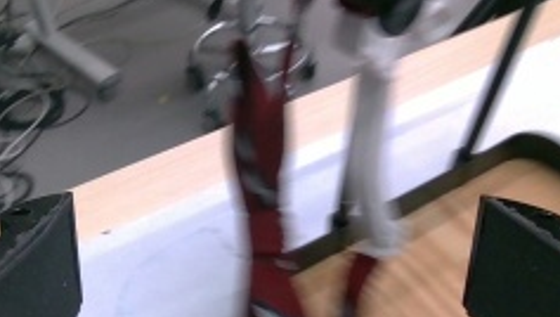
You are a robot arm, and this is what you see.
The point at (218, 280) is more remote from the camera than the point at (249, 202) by 100 mm.
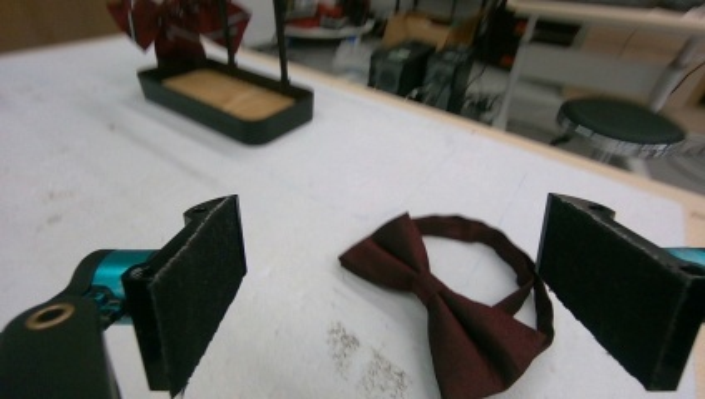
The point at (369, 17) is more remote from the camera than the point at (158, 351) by 2964 mm.
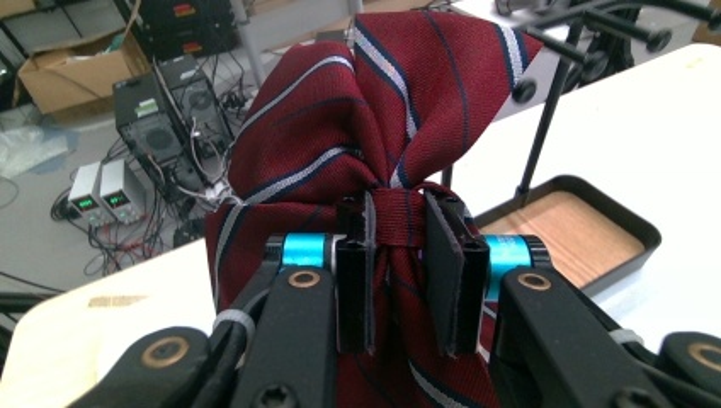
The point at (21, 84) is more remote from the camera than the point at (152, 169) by 816 mm.
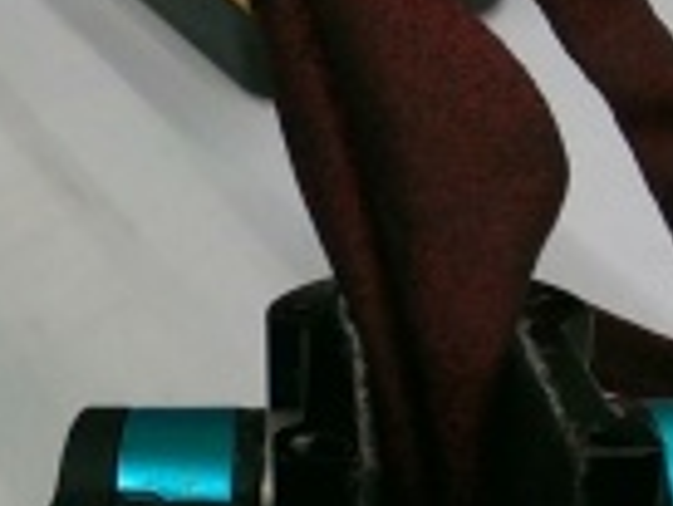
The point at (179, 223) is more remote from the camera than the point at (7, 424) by 43 mm.
